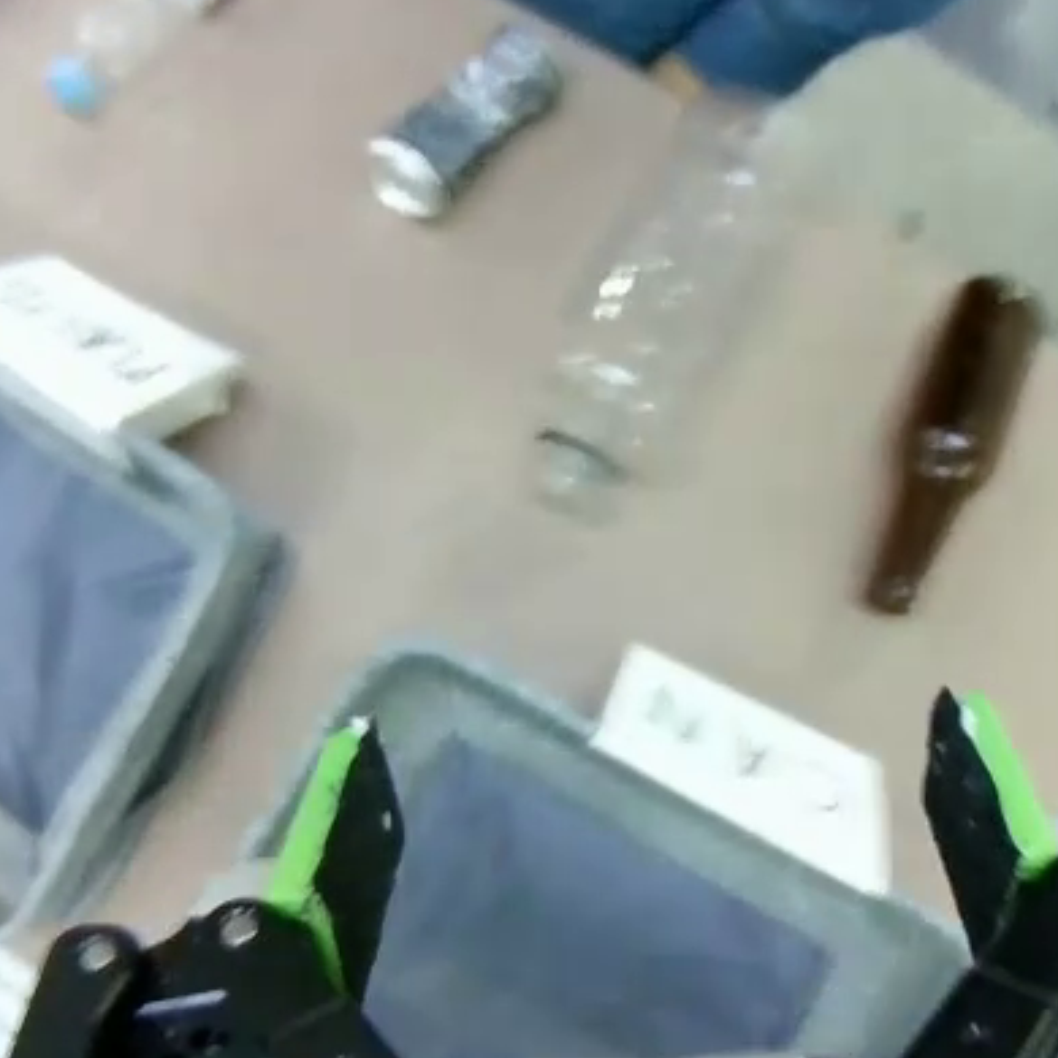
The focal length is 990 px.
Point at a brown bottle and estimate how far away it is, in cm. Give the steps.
Pixel: (967, 394)
Edges: (904, 432), (994, 463)
Size in pixels = √((994 - 904)² + (463 - 432)²) = 95 px
Physical size ≈ 4.9 cm
Distance from the camera = focal length · physical size / size in pixels = 990 · 4.9 / 95 = 51.1 cm
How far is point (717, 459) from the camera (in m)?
0.500
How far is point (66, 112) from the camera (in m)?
0.486
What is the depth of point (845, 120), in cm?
169.8
